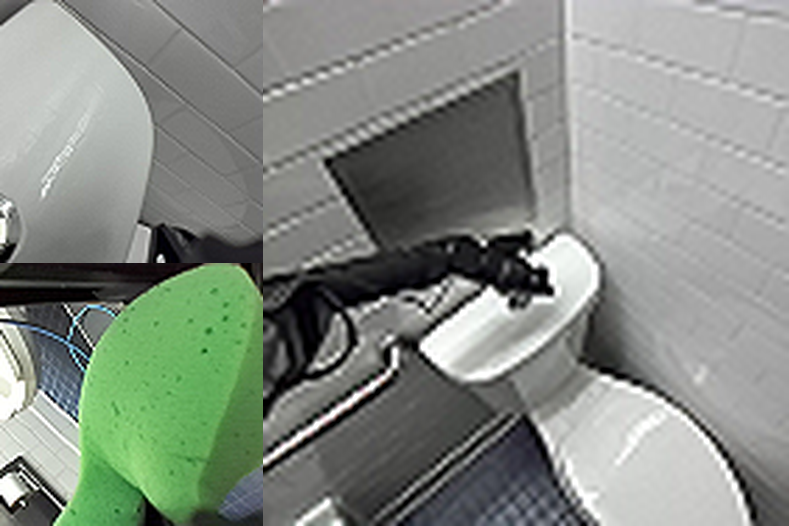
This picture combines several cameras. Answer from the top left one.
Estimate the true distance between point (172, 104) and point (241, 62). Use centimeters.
11 cm
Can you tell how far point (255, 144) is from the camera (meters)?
0.37 m
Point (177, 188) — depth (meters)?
0.53 m
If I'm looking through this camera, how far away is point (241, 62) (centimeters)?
30 cm
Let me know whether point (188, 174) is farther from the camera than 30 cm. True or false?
true
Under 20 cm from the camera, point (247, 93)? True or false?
false
